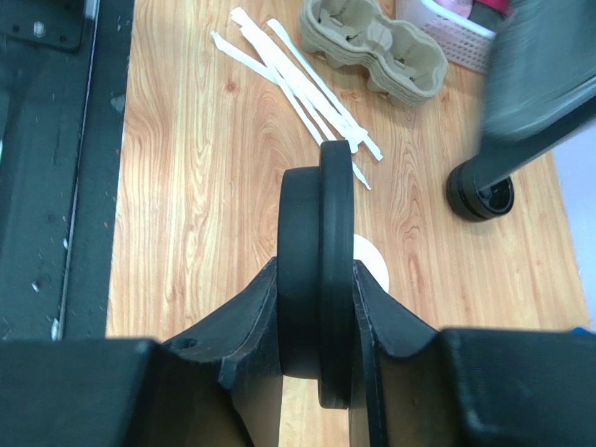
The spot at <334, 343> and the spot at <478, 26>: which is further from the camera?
The spot at <478, 26>
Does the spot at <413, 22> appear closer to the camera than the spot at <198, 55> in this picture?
No
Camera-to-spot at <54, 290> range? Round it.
37 cm
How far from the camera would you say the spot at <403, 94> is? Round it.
53 cm
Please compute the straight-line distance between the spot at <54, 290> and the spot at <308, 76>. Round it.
39 cm
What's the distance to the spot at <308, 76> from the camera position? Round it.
54 cm
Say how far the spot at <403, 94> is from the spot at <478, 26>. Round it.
15 cm
